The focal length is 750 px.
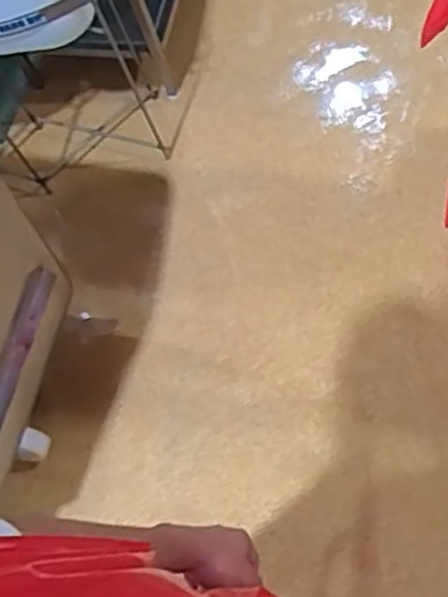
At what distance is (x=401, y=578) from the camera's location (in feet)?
4.587

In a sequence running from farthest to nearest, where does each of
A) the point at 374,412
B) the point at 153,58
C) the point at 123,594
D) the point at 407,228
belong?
the point at 153,58 → the point at 407,228 → the point at 374,412 → the point at 123,594

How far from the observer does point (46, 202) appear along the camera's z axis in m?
1.878

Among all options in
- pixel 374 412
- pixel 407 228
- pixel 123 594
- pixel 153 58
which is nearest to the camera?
pixel 123 594

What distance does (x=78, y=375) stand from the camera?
1674 millimetres

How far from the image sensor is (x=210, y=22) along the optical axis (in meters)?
2.047

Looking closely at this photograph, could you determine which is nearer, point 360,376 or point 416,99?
point 360,376

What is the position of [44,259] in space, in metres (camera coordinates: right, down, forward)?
(-0.301, -0.071, 1.351)

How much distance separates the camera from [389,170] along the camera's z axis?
1770mm

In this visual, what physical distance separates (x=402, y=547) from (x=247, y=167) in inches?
35.77

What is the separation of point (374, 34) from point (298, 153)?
450 millimetres

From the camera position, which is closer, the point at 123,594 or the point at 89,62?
the point at 123,594

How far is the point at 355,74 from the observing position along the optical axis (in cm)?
192.8

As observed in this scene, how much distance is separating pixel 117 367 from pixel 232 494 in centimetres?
36.8

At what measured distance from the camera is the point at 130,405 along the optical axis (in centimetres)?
163.9

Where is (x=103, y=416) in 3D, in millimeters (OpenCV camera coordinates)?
(-237, 236, 1634)

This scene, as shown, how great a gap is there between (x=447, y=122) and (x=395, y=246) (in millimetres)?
369

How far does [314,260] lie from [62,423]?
0.623 metres

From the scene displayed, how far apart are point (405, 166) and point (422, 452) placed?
68.5 cm

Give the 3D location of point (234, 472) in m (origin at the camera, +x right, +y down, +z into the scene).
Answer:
(0.028, 0.338, 1.545)

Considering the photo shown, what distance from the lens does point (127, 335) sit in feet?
5.627

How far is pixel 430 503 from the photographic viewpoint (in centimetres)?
144.5

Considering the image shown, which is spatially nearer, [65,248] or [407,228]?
[407,228]
